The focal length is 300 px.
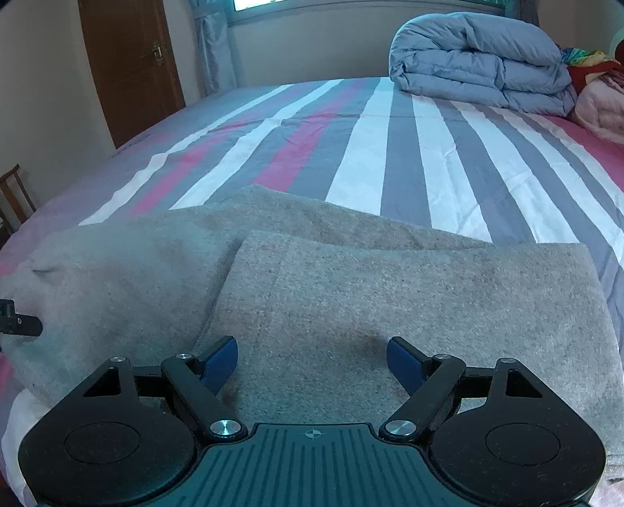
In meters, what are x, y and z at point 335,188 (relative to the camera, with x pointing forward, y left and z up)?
(0.301, -0.024, 0.067)

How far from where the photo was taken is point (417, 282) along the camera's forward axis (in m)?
0.172

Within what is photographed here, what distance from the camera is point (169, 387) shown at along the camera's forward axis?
2.91 inches

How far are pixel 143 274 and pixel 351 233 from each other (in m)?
0.171

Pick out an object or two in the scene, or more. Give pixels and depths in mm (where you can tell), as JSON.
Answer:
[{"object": "bed sheet", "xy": [393, 152], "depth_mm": 359}, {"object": "folded grey-blue duvet", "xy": [481, 60], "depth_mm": 545}, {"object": "pink blanket", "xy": [605, 109]}, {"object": "door", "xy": [129, 60], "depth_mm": 1430}, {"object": "pants", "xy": [393, 305], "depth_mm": 164}]

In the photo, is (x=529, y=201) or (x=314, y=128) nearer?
(x=529, y=201)

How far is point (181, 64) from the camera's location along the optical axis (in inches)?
57.32

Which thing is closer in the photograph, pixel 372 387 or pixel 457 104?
pixel 372 387

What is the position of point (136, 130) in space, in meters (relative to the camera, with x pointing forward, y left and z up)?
(1.817, 1.308, 0.938)

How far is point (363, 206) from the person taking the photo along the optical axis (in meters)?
0.269

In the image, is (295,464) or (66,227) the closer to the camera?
(295,464)

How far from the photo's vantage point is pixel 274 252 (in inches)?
7.43

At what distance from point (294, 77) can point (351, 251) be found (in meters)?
1.567

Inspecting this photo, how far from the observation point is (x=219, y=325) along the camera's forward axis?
0.161 m

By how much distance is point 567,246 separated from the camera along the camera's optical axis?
0.519ft

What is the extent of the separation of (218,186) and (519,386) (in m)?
0.364

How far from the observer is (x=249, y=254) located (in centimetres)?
18.8

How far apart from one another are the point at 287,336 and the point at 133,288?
140mm
